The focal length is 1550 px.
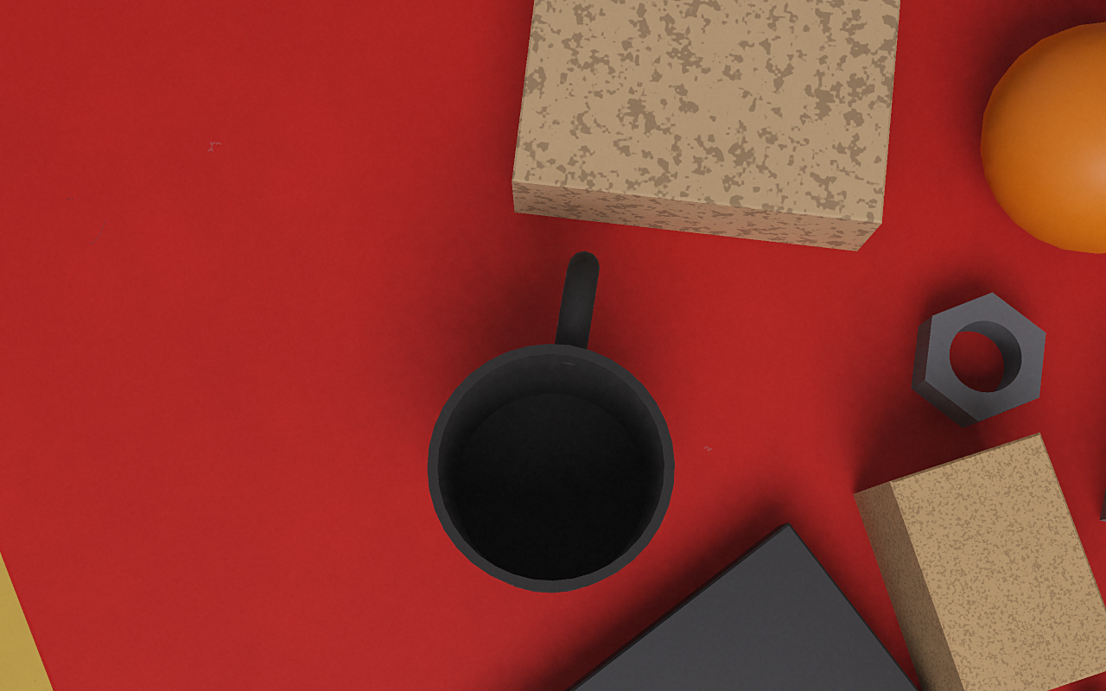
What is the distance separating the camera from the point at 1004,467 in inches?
18.64

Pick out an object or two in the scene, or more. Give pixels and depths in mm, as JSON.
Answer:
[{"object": "nut", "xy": [1010, 342], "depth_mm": 526}]

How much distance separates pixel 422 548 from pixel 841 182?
0.19 m

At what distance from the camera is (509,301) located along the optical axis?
542 millimetres

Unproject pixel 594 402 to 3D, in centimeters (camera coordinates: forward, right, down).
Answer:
(52.8, 1.4, 2.0)

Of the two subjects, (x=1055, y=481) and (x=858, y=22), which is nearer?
(x=1055, y=481)

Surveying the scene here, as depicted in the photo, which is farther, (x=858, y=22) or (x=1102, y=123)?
(x=858, y=22)

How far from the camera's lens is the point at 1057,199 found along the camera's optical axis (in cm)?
49.4

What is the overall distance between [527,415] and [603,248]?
2.59 inches

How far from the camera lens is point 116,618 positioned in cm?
52.4

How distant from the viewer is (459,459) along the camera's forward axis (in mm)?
524

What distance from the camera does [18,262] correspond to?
54.4 centimetres

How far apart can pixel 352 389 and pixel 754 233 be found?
5.89 inches

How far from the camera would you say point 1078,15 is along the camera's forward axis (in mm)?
560

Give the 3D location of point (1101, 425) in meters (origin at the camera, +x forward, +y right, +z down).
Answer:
(0.535, 0.190, 0.028)

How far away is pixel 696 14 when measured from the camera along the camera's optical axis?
515 mm

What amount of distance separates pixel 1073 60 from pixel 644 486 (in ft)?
0.64

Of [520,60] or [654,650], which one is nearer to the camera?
[654,650]
